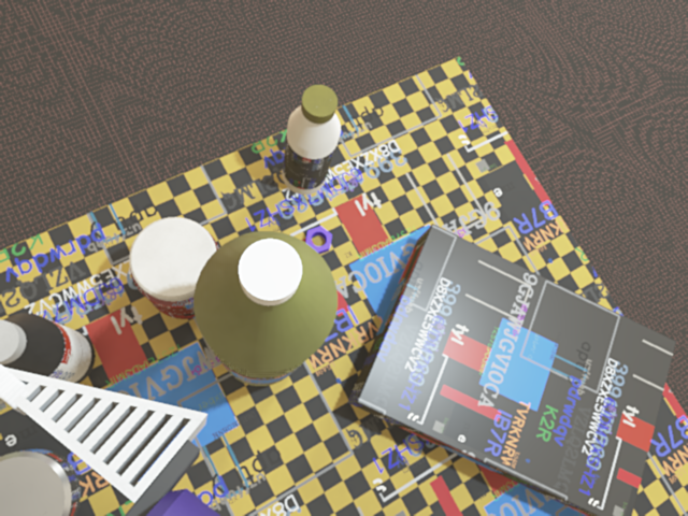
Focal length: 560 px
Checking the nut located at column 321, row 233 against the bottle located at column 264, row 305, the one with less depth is the bottle.
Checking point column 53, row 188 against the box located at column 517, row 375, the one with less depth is the box located at column 517, row 375.
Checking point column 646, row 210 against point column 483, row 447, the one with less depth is point column 483, row 447.
